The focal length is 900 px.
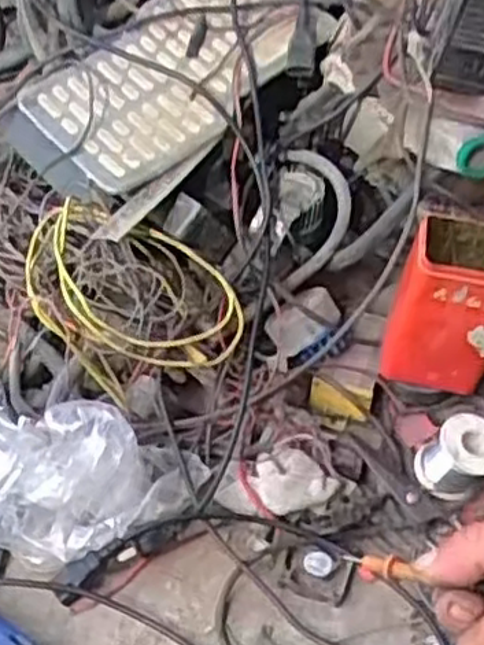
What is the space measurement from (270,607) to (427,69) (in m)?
0.48

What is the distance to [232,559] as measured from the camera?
0.70m

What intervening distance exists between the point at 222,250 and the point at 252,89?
0.15 metres

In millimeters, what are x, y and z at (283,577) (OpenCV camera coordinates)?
(32, 200, 701)

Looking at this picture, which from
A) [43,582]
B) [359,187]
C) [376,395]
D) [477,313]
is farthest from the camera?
[359,187]

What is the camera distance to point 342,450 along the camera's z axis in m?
0.78

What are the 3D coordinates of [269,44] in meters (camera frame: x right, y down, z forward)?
(0.024, -0.254, 0.853)

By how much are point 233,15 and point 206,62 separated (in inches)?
2.02

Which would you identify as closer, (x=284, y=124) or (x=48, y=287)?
(x=48, y=287)

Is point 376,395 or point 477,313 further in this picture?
point 376,395

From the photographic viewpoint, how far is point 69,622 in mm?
655

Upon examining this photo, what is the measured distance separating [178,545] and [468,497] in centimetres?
25.0

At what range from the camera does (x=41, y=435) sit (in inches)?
27.02

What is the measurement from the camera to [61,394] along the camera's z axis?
760 millimetres

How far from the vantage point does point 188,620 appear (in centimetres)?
66.7

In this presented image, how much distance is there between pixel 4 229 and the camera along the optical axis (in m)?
0.78

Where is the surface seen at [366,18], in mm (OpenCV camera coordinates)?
(112, -275, 852)

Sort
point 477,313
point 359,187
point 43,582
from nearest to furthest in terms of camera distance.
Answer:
point 43,582 < point 477,313 < point 359,187

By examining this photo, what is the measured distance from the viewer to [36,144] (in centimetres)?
78.5

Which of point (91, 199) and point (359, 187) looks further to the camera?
point (359, 187)

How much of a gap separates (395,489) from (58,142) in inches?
16.09

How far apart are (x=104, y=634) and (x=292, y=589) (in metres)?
0.15

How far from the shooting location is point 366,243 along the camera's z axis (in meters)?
0.83
